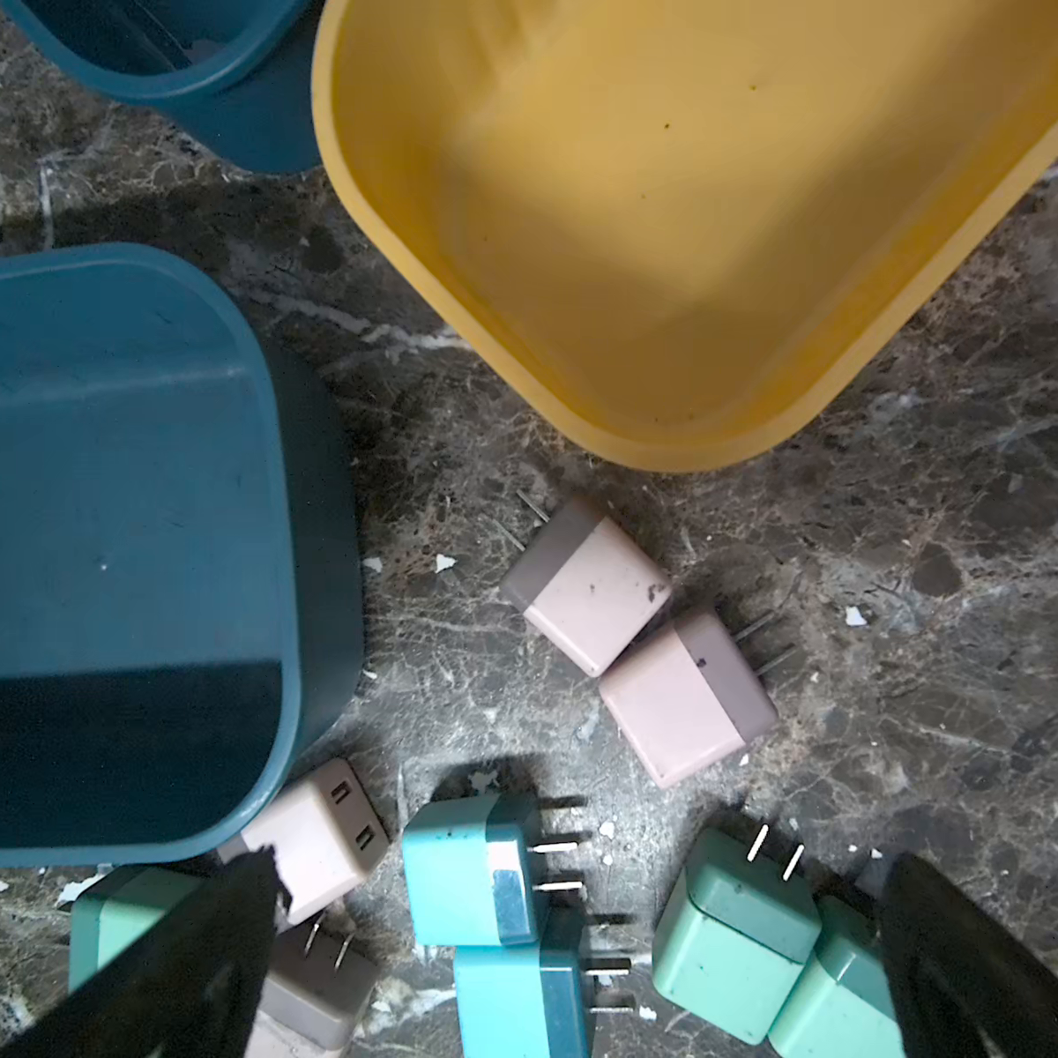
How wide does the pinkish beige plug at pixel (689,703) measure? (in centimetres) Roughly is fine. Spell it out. four centimetres
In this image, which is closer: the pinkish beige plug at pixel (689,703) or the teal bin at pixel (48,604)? the pinkish beige plug
